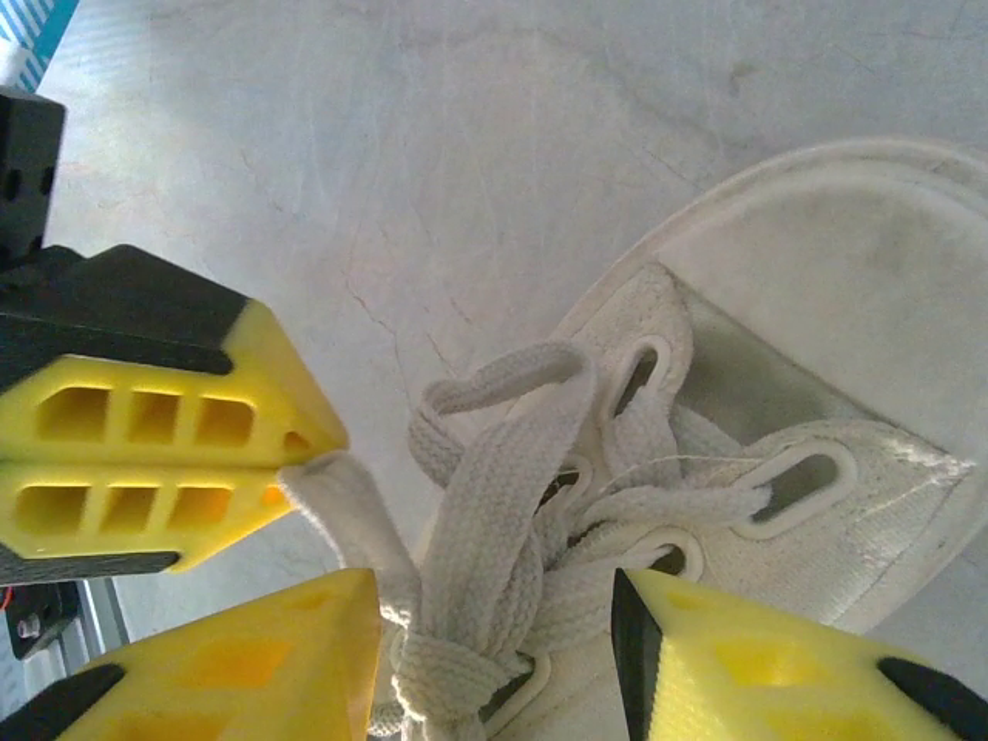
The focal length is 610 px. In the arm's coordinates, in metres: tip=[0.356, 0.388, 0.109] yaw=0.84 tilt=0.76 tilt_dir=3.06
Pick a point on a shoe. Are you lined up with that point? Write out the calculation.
Shoe: at (602, 477)
Going straight down, the gripper lands at: (547, 578)
Error right in the picture ≈ 0.006 m
Error up in the picture ≈ 0.017 m
Picture right, in the arm's axes = (cos(yaw), sin(yaw)) = (cos(0.84), sin(0.84)) = (0.667, 0.745)
Picture up, in the arm's axes = (-sin(yaw), cos(yaw)) = (-0.745, 0.667)
Move = error right · picture right + error up · picture up = 0.006 · (0.667, 0.745) + 0.017 · (-0.745, 0.667) = (-0.009, 0.016) m
New position = tip + move = (0.356, 0.388) + (-0.009, 0.016) = (0.347, 0.404) m
Distance to move = √((-0.009)² + 0.016²) = 0.018 m
Lined up (within 0.02 m)? 0.018 < 0.02, so yes
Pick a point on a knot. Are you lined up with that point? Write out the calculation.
Knot: at (443, 680)
Going straight down, the gripper lands at: (547, 578)
Error right in the picture ≈ -0.013 m
Error up in the picture ≈ -0.014 m
Picture right, in the arm's axes = (cos(yaw), sin(yaw)) = (cos(0.84), sin(0.84)) = (0.667, 0.745)
Picture up, in the arm's axes = (-sin(yaw), cos(yaw)) = (-0.745, 0.667)
Move = error right · picture right + error up · picture up = -0.013 · (0.667, 0.745) + (-0.014) · (-0.745, 0.667) = (0.002, -0.019) m
New position = tip + move = (0.356, 0.388) + (0.002, -0.019) = (0.358, 0.369) m
Distance to move = √(0.002² + (-0.019)²) = 0.019 m
Lined up (within 0.02 m)? 0.019 < 0.02, so yes
